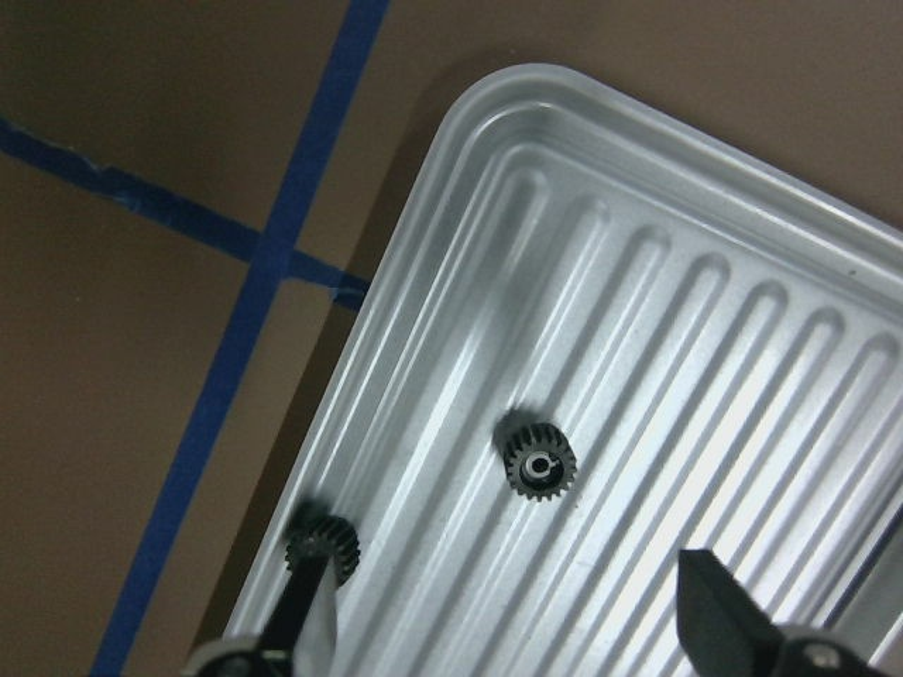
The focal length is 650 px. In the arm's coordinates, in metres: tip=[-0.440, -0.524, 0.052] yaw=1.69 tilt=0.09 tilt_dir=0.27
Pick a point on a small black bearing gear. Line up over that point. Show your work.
Small black bearing gear: at (541, 461)
Where the gripper would land: (490, 493)
Gap right in the picture ≈ 0.015 m
Gap up in the picture ≈ 0.014 m
Picture right, in the arm's axes = (cos(yaw), sin(yaw)) = (cos(1.69), sin(1.69)) = (-0.119, 0.993)
Picture up, in the arm's axes = (-sin(yaw), cos(yaw)) = (-0.993, -0.119)
Move = gap right · picture right + gap up · picture up = 0.015 · (-0.119, 0.993) + 0.014 · (-0.993, -0.119) = (-0.016, 0.013) m
Target = tip + move = (-0.440, -0.524) + (-0.016, 0.013) = (-0.456, -0.511) m
Length of the move = √((-0.016)² + 0.013²) = 0.021 m
Lined up before moving (within 0.02 m)? 0.021 ≥ 0.02, so no
